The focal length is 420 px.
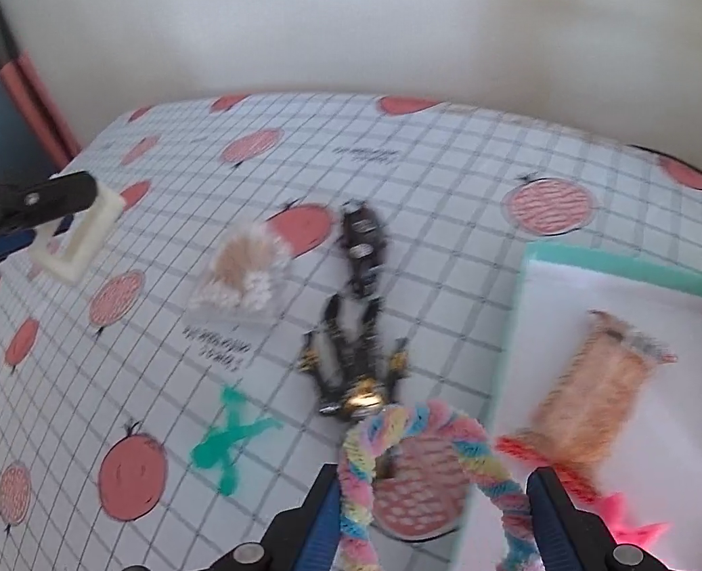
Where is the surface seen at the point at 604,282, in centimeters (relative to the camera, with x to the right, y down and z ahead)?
(15.3, -0.7, 22.1)

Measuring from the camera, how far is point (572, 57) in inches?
13.62

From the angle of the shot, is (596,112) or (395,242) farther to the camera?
(596,112)

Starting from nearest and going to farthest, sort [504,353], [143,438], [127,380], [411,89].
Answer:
[504,353]
[143,438]
[127,380]
[411,89]

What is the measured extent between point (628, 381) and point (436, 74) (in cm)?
42.8

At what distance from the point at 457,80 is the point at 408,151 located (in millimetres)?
169

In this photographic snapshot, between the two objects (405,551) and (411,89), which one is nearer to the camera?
(405,551)

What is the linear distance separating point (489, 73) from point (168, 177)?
15.37 inches

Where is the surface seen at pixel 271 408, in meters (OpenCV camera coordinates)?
(-0.049, 0.071, 0.240)

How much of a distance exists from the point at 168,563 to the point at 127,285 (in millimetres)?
255

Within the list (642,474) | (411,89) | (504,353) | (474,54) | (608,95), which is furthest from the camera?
(411,89)

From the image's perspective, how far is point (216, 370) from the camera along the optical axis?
10.59 inches

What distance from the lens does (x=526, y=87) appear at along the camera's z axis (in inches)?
16.00

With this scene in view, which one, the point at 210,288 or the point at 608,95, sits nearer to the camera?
the point at 210,288

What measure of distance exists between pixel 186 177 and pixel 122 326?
20.1 cm

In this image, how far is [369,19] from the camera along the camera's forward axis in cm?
45.0

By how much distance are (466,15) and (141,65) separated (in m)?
0.72

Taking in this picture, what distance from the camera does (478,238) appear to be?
11.06 inches

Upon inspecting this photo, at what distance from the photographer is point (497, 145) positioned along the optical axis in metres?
0.35

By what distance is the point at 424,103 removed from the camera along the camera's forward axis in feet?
1.37

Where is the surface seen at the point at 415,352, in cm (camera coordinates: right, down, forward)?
(3.7, 3.9, 23.8)

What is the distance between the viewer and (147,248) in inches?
15.25

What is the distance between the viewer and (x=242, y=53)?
599mm
